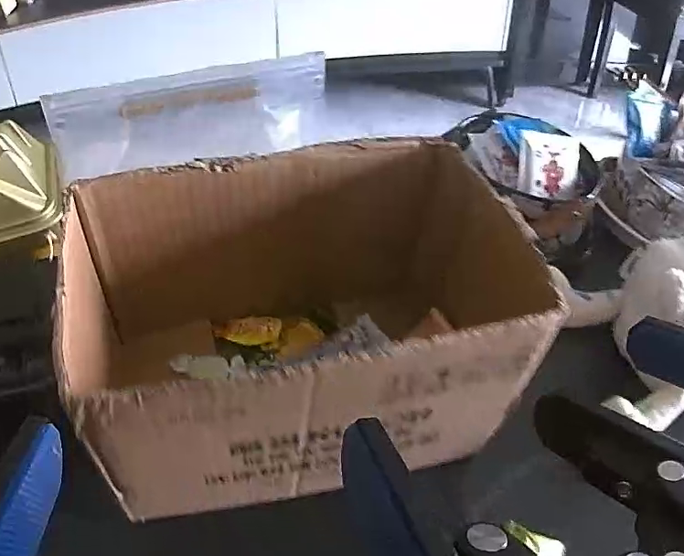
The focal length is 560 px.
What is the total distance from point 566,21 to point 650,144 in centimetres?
162.9

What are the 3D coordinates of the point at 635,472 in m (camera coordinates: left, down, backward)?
(-0.072, 0.043, -0.114)

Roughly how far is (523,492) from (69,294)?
1.016 ft

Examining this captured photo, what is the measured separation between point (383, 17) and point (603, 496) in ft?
4.080

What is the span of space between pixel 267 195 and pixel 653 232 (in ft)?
1.382

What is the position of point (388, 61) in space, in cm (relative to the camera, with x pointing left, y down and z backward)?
(-14.2, -56.2, -140.7)

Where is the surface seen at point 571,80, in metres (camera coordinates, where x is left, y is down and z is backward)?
(-0.853, -0.682, -1.814)

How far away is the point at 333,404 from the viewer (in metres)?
0.249

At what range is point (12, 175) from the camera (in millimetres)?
336

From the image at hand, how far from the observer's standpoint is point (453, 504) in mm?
342

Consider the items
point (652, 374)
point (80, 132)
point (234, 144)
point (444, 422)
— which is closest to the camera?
point (652, 374)

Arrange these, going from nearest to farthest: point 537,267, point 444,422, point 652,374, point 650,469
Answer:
point 650,469
point 652,374
point 537,267
point 444,422

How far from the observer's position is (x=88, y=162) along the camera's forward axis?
374 mm

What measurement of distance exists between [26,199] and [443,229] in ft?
0.947

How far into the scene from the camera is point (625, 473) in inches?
4.57

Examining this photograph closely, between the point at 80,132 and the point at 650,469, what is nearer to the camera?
the point at 650,469

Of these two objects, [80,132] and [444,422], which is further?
[80,132]

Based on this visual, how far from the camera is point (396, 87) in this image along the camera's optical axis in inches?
63.85

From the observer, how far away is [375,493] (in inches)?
4.03

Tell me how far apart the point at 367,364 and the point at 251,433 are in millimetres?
65

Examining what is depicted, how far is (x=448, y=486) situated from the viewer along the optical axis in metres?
0.350

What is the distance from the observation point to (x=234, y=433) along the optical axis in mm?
246

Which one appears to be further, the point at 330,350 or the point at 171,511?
the point at 330,350
